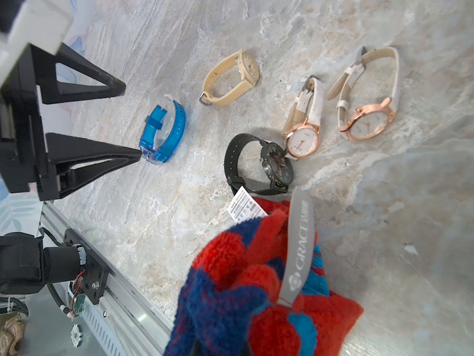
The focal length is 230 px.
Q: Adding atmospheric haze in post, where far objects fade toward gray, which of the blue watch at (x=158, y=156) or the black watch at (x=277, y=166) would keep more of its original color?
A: the black watch
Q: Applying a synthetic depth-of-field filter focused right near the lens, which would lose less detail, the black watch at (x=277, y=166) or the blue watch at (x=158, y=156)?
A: the black watch
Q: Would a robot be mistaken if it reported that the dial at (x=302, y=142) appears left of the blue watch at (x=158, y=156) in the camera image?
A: yes
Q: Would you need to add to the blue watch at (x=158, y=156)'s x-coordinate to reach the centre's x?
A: yes
